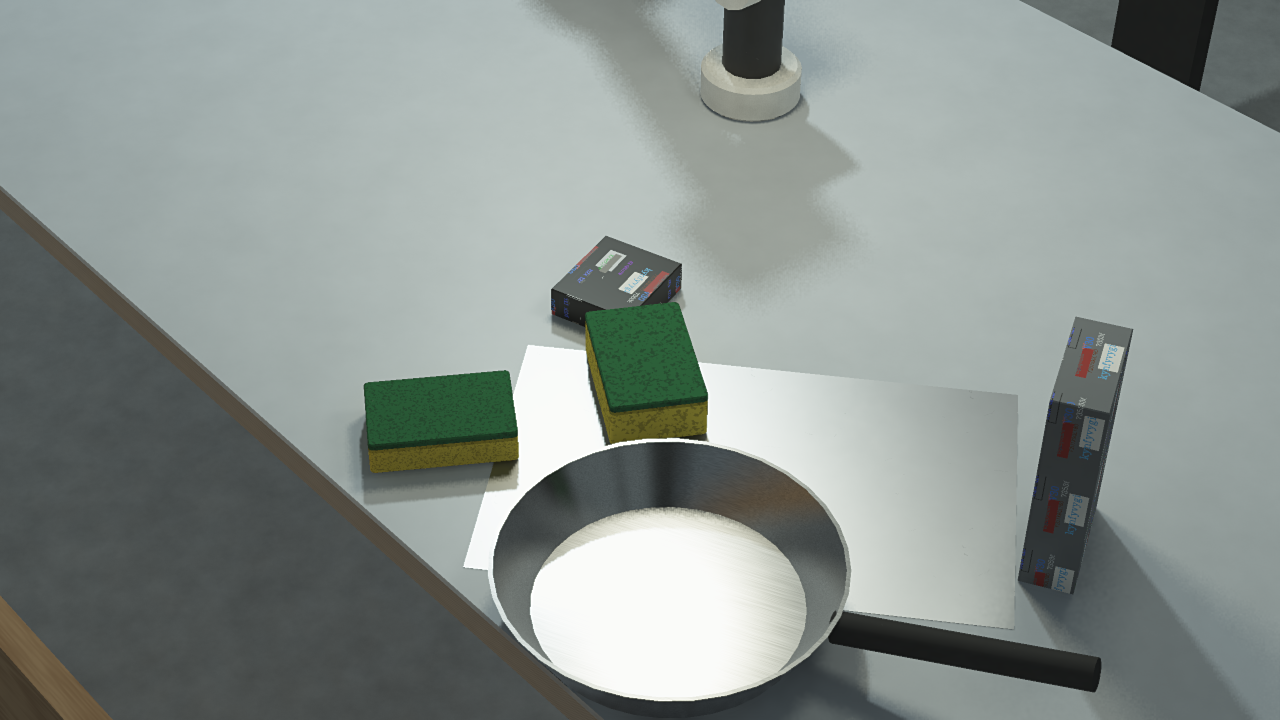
Say the depth of the box near (x=1074, y=453). Answer: 1.36m.
Which object lies further away from the lens, the spot at (x=144, y=573) or the spot at (x=707, y=465)? Answer: The spot at (x=144, y=573).
Guess how far the sponge near (x=440, y=421) is from the lens. Answer: 1.53m.
how far away is the pan near (x=701, y=583) from the camera in this shot Answer: 1.44m.
